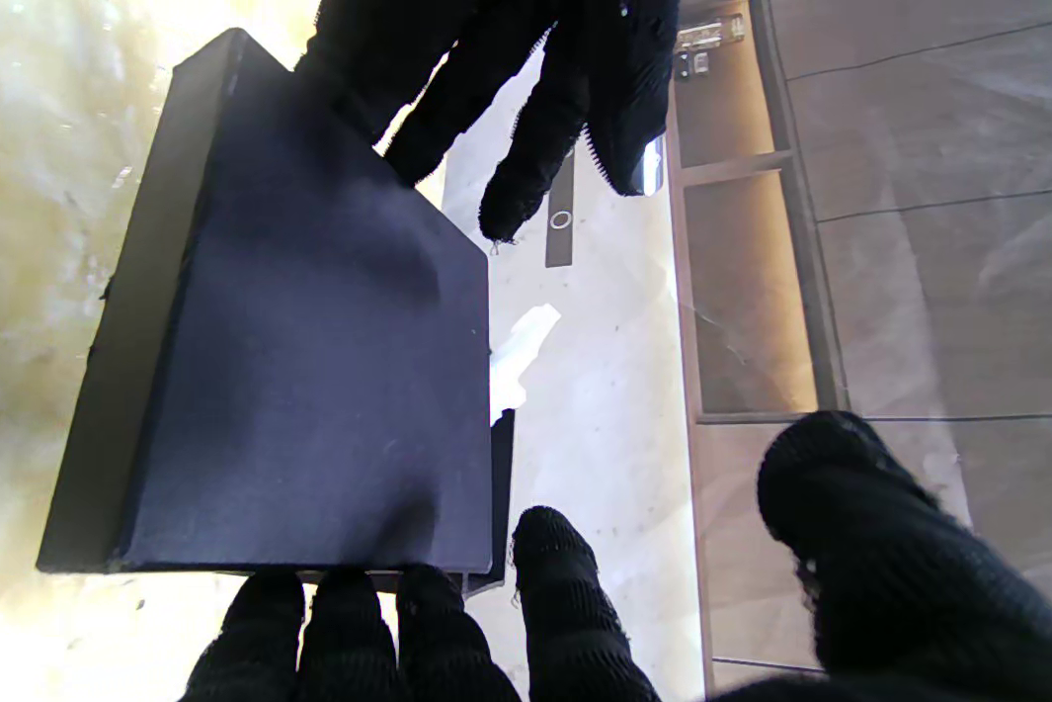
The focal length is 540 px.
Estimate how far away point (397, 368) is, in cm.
15.5
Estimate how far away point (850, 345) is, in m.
0.568
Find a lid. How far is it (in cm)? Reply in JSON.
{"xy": [327, 375], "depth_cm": 13.1}
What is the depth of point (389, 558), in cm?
13.6
